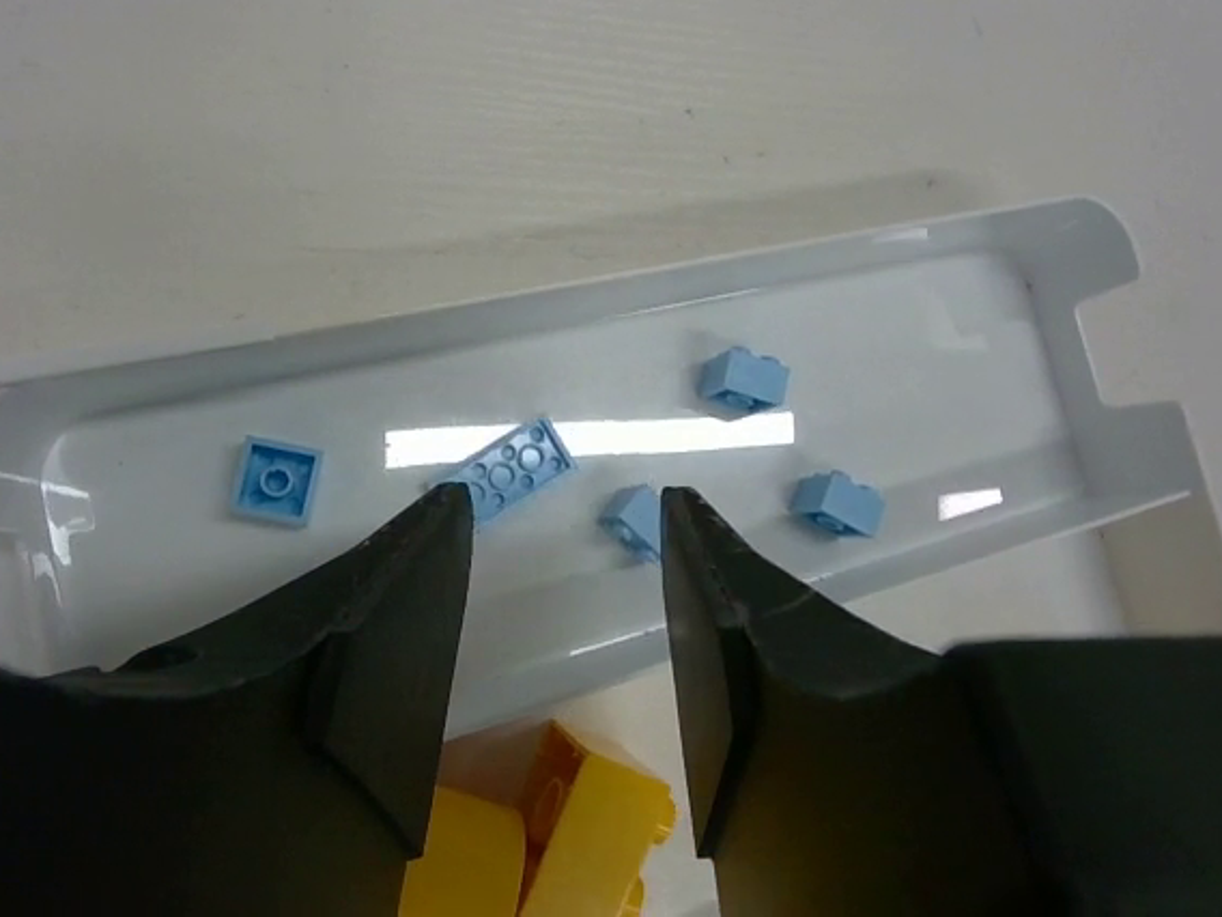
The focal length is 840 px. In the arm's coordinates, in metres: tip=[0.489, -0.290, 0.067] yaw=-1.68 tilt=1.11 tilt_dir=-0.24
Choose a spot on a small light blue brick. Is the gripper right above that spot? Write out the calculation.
Small light blue brick: pixel (631, 517)
Where the gripper would land: (529, 524)
Error right in the picture ≈ 0.021 m
Error up in the picture ≈ 0.001 m
Picture right, in the arm's axes = (cos(yaw), sin(yaw)) = (cos(-1.68), sin(-1.68)) = (-0.109, -0.994)
Picture up, in the arm's axes = (-sin(yaw), cos(yaw)) = (0.994, -0.109)
Move = error right · picture right + error up · picture up = 0.021 · (-0.109, -0.994) + 0.001 · (0.994, -0.109) = (-0.001, -0.021) m
Target = tip + move = (0.489, -0.290) + (-0.001, -0.021) = (0.488, -0.311) m
Distance to move = √((-0.001)² + (-0.021)²) = 0.021 m
Lined up (within 0.02 m)? 0.021 ≥ 0.02, so no
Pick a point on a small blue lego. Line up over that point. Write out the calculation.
Small blue lego: pixel (276, 474)
Where the gripper would land: (529, 524)
Error right in the picture ≈ -0.054 m
Error up in the picture ≈ 0.009 m
Picture right, in the arm's axes = (cos(yaw), sin(yaw)) = (cos(-1.68), sin(-1.68)) = (-0.109, -0.994)
Picture up, in the arm's axes = (-sin(yaw), cos(yaw)) = (0.994, -0.109)
Move = error right · picture right + error up · picture up = -0.054 · (-0.109, -0.994) + 0.009 · (0.994, -0.109) = (0.015, 0.053) m
Target = tip + move = (0.489, -0.290) + (0.015, 0.053) = (0.504, -0.237) m
Distance to move = √(0.015² + 0.053²) = 0.055 m
Lined up before the move (within 0.02 m)? 0.055 ≥ 0.02, so no
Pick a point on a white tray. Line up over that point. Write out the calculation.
White tray: pixel (84, 545)
Where the gripper would land: (529, 524)
Error right in the picture ≈ -0.092 m
Error up in the picture ≈ -0.006 m
Picture right, in the arm's axes = (cos(yaw), sin(yaw)) = (cos(-1.68), sin(-1.68)) = (-0.109, -0.994)
Picture up, in the arm's axes = (-sin(yaw), cos(yaw)) = (0.994, -0.109)
Move = error right · picture right + error up · picture up = -0.092 · (-0.109, -0.994) + (-0.006) · (0.994, -0.109) = (0.004, 0.092) m
Target = tip + move = (0.489, -0.290) + (0.004, 0.092) = (0.493, -0.198) m
Distance to move = √(0.004² + 0.092²) = 0.092 m
Lined up before the move (within 0.02 m)? 0.092 ≥ 0.02, so no
